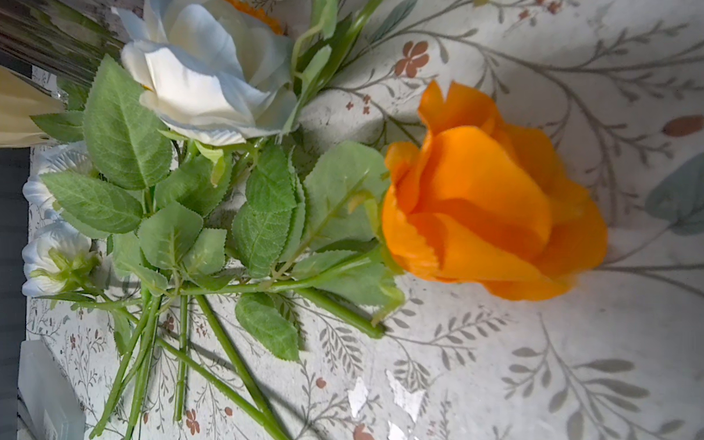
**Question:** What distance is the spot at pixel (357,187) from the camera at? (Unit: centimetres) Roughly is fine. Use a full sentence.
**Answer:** Relative to the camera, the spot at pixel (357,187) sits at a depth of 17 centimetres.

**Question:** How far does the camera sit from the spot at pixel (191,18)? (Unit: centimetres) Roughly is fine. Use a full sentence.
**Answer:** The spot at pixel (191,18) appears at a camera distance of 15 centimetres.

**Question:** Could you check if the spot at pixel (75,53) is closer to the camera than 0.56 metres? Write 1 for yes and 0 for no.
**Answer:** 1

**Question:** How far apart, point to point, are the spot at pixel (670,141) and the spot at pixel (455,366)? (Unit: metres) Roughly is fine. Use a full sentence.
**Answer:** The spot at pixel (670,141) and the spot at pixel (455,366) sit about 0.10 metres from each other.

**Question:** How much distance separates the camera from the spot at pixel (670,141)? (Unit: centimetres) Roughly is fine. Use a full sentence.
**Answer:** The distance between the lens and the spot at pixel (670,141) is 14 centimetres.

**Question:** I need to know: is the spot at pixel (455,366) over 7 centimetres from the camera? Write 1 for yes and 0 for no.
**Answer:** 1

